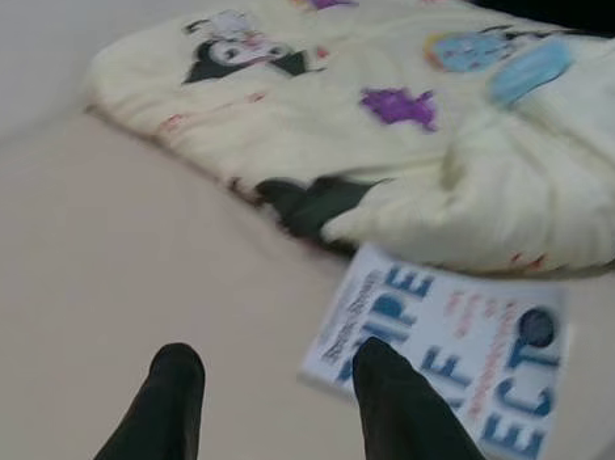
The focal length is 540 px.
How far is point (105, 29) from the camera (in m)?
0.84
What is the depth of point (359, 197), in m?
0.55
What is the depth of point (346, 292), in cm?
49.1
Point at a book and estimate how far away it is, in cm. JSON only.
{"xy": [458, 347], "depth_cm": 44.3}
